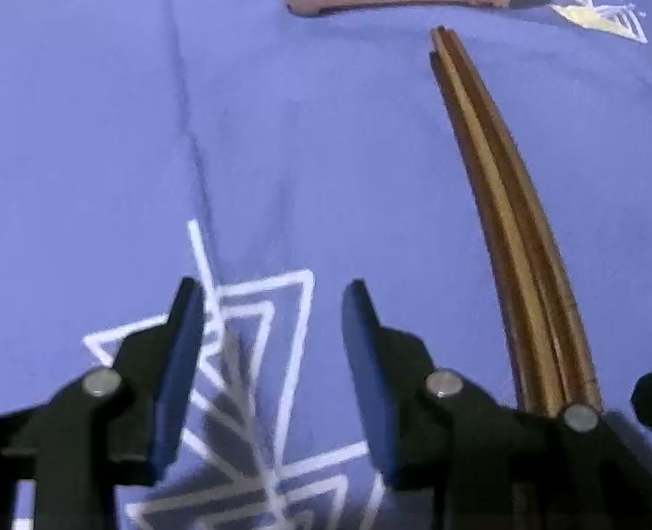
Estimate how far from the lens point (287, 50) is.
(a) 14.1 centimeters
(b) 22.2 centimeters
(b)
What depth does the camera see point (618, 238) at?
(a) 3.5 centimeters
(b) 16.8 centimeters
(c) 7.7 centimeters
(b)
Estimate depth: point (62, 427).
(a) 13.5 centimeters
(b) 27.2 centimeters
(c) 6.7 centimeters
(d) 3.3 centimeters
(c)
Looking at this photo, is point (144, 459) or point (263, 348) farther from where the picture was taken?
(a) point (144, 459)
(b) point (263, 348)
(b)
Camera-to-point (140, 426) range?
(a) 46.9 centimeters
(b) 7.4 centimeters
(c) 13.7 centimeters
(d) 25.3 centimeters
(b)
